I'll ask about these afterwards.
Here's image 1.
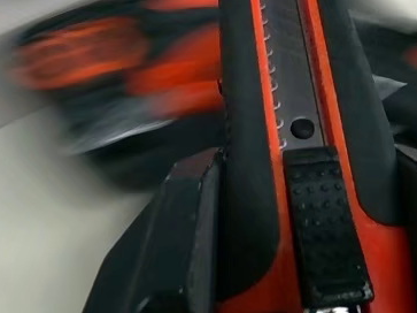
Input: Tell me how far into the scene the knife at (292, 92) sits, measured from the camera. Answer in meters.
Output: The knife at (292, 92) sits about 0.10 m away.
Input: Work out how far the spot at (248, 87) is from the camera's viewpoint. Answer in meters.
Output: About 0.10 m.
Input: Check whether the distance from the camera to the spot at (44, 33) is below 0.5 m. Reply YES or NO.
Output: YES
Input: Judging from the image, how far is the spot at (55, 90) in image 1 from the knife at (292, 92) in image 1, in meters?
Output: That's roughly 0.17 m.
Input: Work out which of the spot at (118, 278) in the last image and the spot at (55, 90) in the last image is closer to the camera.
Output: Should be the spot at (118, 278) in the last image.
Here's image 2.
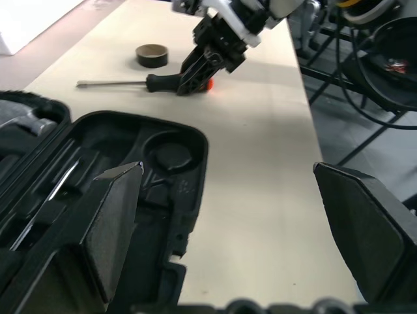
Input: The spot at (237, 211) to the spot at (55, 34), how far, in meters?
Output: Somewhere around 0.45 m.
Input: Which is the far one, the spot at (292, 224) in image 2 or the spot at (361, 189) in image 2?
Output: Farther: the spot at (292, 224) in image 2
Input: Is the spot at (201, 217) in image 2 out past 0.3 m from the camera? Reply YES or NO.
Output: NO
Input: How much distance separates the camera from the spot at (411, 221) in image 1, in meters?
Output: Around 0.08 m.
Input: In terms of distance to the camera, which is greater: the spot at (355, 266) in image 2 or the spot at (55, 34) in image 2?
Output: The spot at (55, 34) in image 2 is the farther one.
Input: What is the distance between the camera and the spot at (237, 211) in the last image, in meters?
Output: It's 0.22 m away.
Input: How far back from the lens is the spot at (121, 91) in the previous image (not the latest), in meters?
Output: 0.24 m from the camera.
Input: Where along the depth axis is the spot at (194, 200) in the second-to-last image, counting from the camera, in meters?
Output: Depth: 0.07 m.
